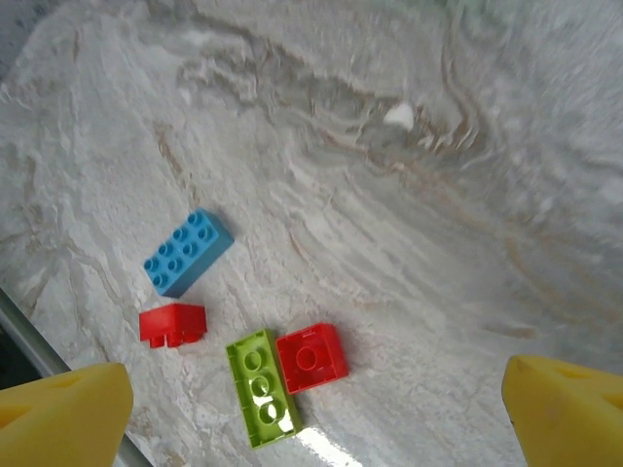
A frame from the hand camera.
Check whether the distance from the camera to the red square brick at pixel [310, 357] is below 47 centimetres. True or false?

true

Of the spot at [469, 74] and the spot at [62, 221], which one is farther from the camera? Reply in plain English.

The spot at [62, 221] lies farther out.

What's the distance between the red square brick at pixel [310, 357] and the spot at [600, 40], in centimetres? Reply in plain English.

The distance is about 24.7 centimetres.

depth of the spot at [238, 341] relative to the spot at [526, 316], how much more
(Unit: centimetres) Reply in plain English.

Roughly 4.6 centimetres farther from the camera.

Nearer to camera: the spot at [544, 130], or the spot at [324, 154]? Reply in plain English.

The closer one is the spot at [544, 130].

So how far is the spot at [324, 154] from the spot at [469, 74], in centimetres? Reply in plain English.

Just about 10.7 centimetres.

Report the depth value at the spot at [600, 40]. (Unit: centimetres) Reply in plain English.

Maybe 21.7 centimetres.

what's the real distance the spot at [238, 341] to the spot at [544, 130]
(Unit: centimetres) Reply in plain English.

Straight line: 22.3 centimetres.

